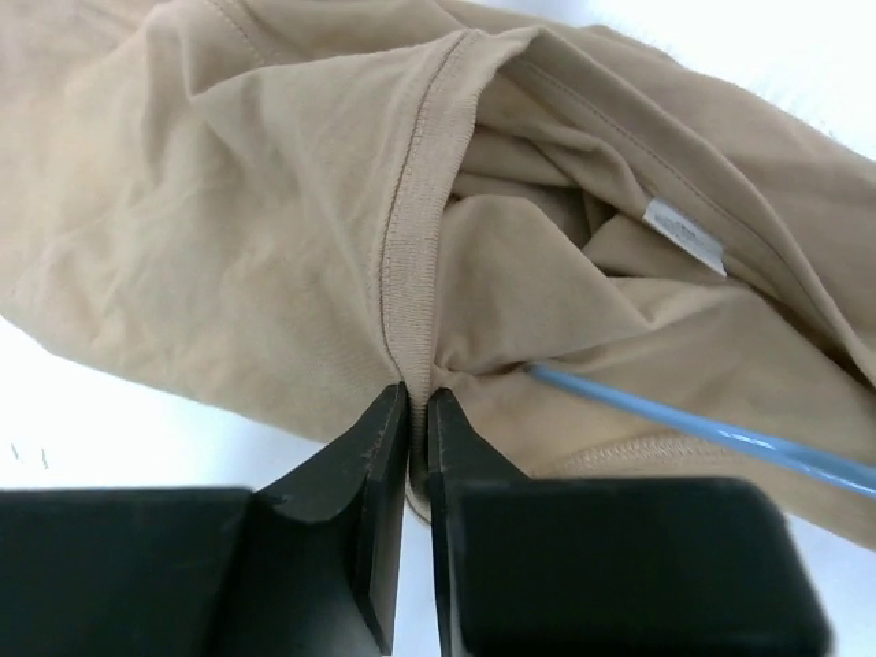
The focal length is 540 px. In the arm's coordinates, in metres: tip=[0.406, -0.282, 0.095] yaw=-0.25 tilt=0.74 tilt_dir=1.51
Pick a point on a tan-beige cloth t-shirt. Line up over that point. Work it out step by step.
Tan-beige cloth t-shirt: at (278, 208)
Where the gripper would land: (419, 395)
Offset right in the picture ≈ -0.056 m
Offset up in the picture ≈ 0.055 m
Picture right, in the arm's axes = (cos(yaw), sin(yaw)) = (cos(-0.25), sin(-0.25)) = (0.969, -0.247)
Picture up, in the arm's axes = (-sin(yaw), cos(yaw)) = (0.247, 0.969)
Move = offset right × picture right + offset up × picture up = -0.056 × (0.969, -0.247) + 0.055 × (0.247, 0.969) = (-0.041, 0.067) m
New position = tip + move = (0.406, -0.282) + (-0.041, 0.067) = (0.365, -0.215) m
Distance to move = √((-0.041)² + 0.067²) = 0.079 m
Lined up before moving (within 0.02 m)? 0.079 ≥ 0.02, so no
